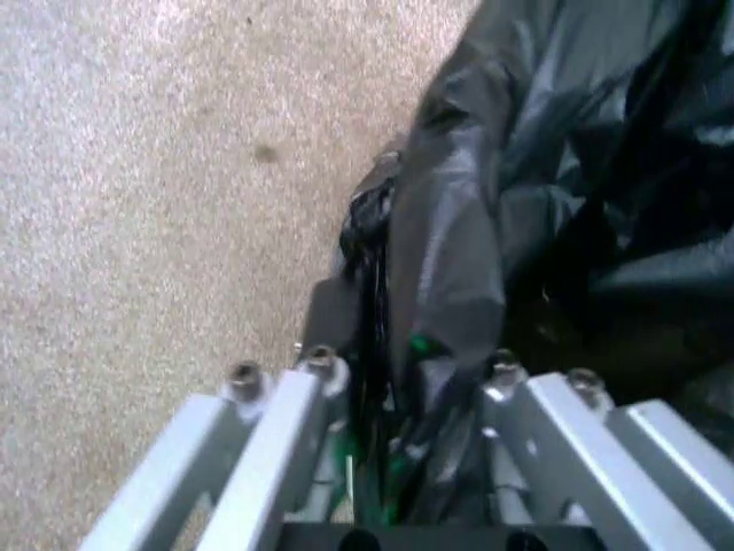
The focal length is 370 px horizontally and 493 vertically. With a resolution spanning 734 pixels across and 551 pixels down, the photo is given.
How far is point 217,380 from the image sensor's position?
0.28m

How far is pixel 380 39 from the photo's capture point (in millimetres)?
382

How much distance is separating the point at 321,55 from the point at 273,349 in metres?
0.21

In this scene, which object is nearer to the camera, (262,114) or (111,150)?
(111,150)

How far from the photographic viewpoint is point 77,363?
0.826ft

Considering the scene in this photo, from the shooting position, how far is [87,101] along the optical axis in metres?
0.27

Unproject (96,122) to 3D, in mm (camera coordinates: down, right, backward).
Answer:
(-88, -201, -274)

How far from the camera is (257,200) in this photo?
315mm

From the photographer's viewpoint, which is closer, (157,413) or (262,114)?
(157,413)

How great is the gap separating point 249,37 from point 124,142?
4.93 inches

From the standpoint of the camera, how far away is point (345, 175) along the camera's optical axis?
0.35 meters

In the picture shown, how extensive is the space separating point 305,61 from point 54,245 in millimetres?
229

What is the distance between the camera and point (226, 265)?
11.77 inches

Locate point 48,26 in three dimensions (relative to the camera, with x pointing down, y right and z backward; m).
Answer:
(-0.138, -0.232, -0.268)

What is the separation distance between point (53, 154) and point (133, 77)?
7.1 centimetres

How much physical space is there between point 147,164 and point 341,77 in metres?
0.18

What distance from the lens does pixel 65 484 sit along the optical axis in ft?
0.79

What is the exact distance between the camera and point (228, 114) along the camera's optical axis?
31.3 cm

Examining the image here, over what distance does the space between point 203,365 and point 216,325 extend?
0.080 ft

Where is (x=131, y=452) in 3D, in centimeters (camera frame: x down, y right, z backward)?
(9.1, -16.4, -25.7)
